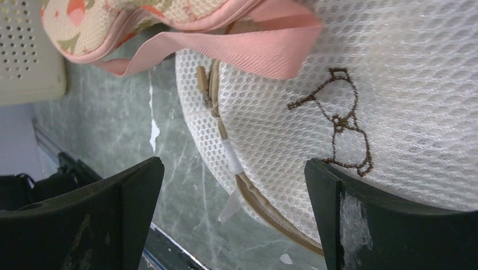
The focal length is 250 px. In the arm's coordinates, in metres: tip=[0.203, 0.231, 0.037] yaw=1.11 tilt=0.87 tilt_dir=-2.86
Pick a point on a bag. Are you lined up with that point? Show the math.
Bag: pixel (90, 25)
Spot straight below the gripper: (249, 157)
Error right in the image ≈ -0.106 m
Error up in the image ≈ 0.086 m
Image right, in the arm's axes = (cos(yaw), sin(yaw)) = (cos(1.11), sin(1.11)) = (0.445, 0.896)
Image up, in the arm's axes = (-sin(yaw), cos(yaw)) = (-0.896, 0.445)
Move = error right × image right + error up × image up = -0.106 × (0.445, 0.896) + 0.086 × (-0.896, 0.445) = (-0.124, -0.057) m
New position = tip + move = (0.203, 0.231) + (-0.124, -0.057) = (0.079, 0.174) m
Distance to move = √((-0.124)² + (-0.057)²) = 0.136 m
Lined up (within 0.02 m)? 0.136 ≥ 0.02, so no
